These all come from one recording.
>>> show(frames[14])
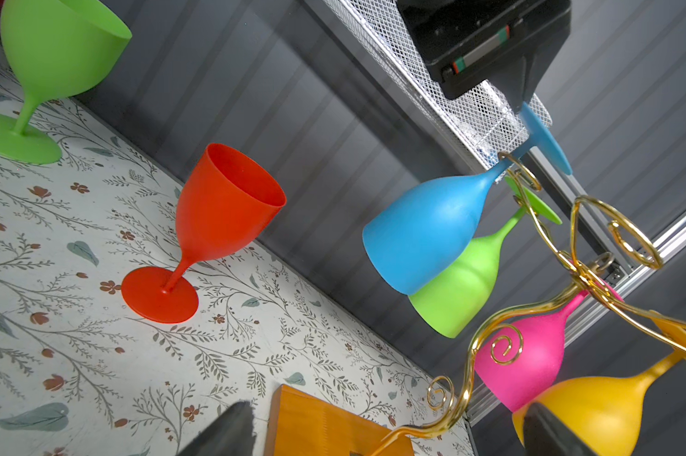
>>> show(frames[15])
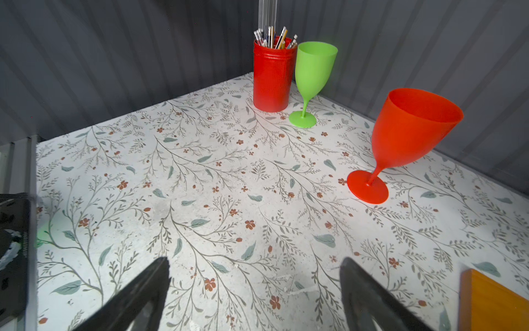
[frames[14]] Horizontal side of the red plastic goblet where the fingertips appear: right
